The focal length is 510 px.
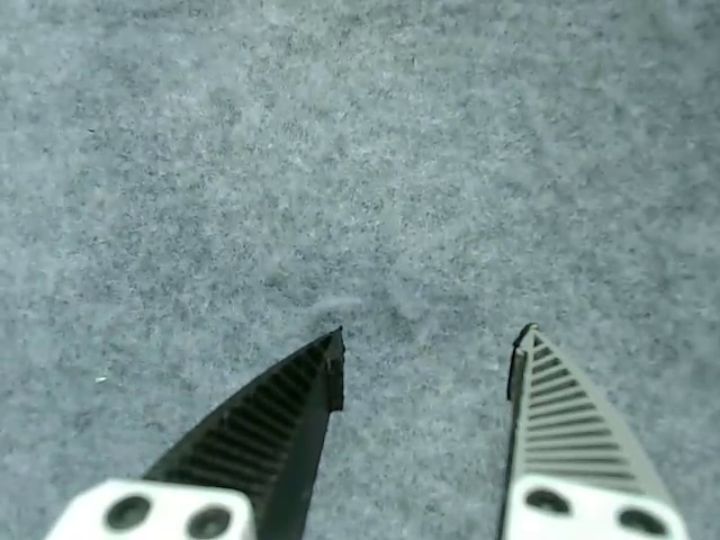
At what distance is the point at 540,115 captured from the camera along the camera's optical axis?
0.478ft

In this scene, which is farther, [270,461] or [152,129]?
[152,129]

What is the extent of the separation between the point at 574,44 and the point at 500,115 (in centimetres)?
2.9

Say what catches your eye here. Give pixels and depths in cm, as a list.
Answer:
- carpet [339, 169]: 15.2 cm

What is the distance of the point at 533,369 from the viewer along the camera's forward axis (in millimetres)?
106

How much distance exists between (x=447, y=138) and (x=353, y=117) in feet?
0.094

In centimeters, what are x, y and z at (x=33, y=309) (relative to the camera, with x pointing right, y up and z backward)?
(-10.2, -1.3, -16.1)

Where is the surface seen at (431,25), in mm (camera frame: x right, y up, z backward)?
(22, 73, -154)

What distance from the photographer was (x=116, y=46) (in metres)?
0.168

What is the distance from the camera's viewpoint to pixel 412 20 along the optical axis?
0.509ft

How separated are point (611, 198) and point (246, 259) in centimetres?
10.5

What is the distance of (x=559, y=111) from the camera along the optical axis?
0.145 meters

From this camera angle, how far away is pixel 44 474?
0.153 metres

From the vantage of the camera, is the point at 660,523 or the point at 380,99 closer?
the point at 660,523

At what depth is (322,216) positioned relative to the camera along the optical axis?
0.151m

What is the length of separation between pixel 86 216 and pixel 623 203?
0.160 meters

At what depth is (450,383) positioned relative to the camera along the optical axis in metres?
0.139

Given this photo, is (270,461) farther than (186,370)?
No
